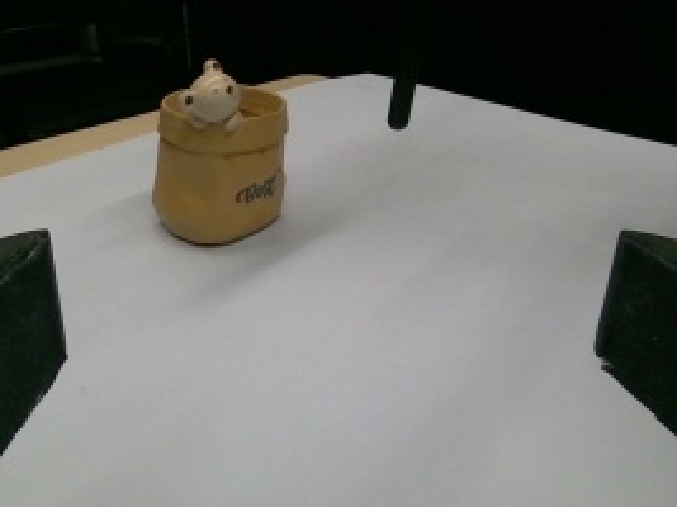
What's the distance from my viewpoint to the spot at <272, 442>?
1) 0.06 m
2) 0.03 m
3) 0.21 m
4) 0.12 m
3
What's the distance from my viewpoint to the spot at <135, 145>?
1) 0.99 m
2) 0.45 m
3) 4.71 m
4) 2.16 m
2
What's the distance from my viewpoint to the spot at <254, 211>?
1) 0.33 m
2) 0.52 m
1
